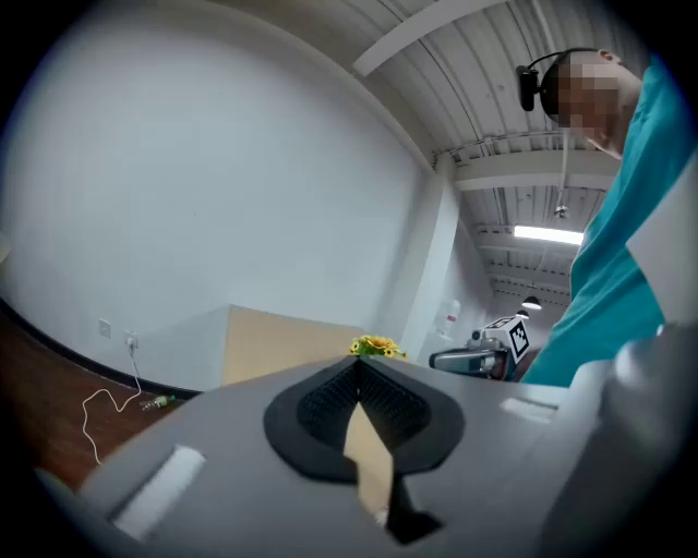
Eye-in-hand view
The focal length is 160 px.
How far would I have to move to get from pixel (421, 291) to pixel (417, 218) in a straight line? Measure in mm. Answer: Roughly 775 mm.
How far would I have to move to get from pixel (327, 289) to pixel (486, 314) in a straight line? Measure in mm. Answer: Roughly 5769 mm.
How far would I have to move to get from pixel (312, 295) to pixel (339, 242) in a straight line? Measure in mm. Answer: Roughly 411 mm.
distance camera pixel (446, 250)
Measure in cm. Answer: Roughly 162.7 cm.
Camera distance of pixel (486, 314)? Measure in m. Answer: Roughly 4.458 m.
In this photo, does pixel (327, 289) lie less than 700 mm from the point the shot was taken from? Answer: No.
